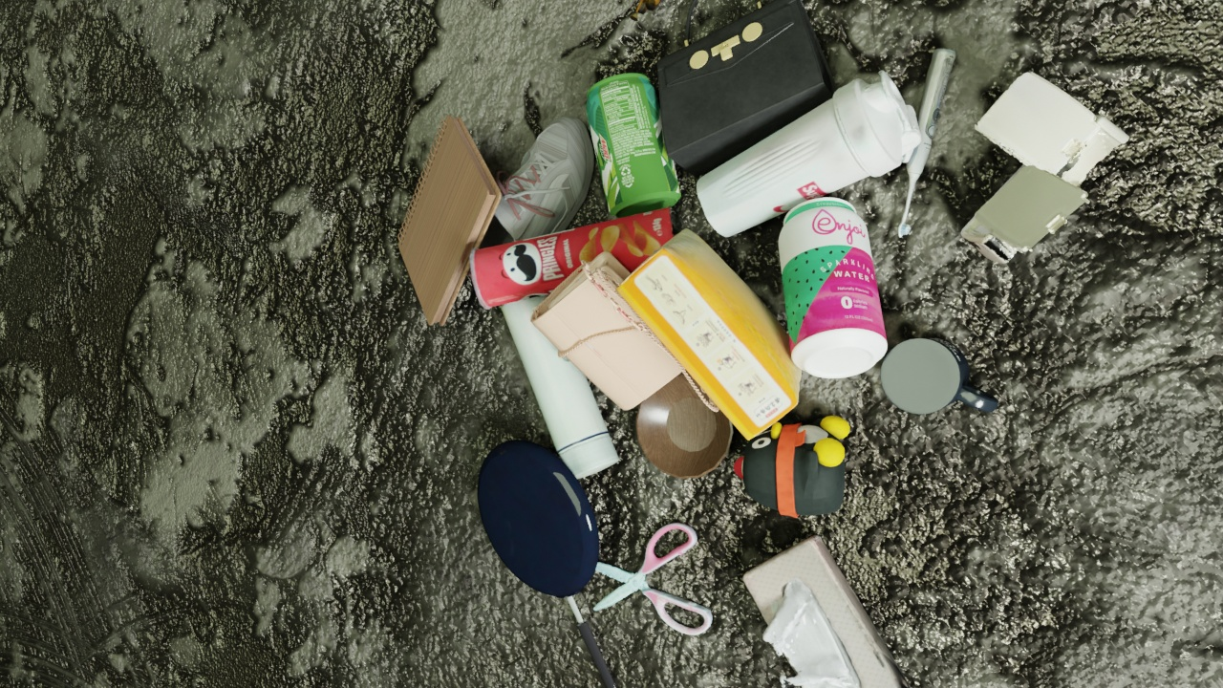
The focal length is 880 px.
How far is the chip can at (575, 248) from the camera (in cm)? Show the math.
Opposite edges: (472, 279), (673, 235)
Actual size across the line of sight ≈ 23.3 cm
Size in the image = √((673 - 472)² + (279 - 235)²) = 206 px
Depth = focal length · actual size / size in the image = 880 · 23.3 / 206 = 99.5 cm
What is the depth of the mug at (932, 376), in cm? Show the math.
Opposite edges: (891, 402), (996, 398)
Actual size across the line of sight ≈ 10.0 cm
Size in the image = √((996 - 891)² + (402 - 398)²) = 105 px
Depth = focal length · actual size / size in the image = 880 · 10.0 / 105 = 83.8 cm
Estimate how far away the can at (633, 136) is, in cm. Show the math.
Opposite edges: (615, 75), (646, 211)
Actual size across the line of sight ≈ 15.7 cm
Size in the image = √((646 - 615)² + (211 - 75)²) = 139 px
Depth = focal length · actual size / size in the image = 880 · 15.7 / 139 = 99.4 cm
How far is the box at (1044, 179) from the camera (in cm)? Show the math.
Opposite edges: (1075, 98), (974, 244)
Actual size across the line of sight ≈ 14.9 cm
Size in the image = √((1075 - 974)² + (244 - 98)²) = 178 px
Depth = focal length · actual size / size in the image = 880 · 14.9 / 178 = 73.7 cm
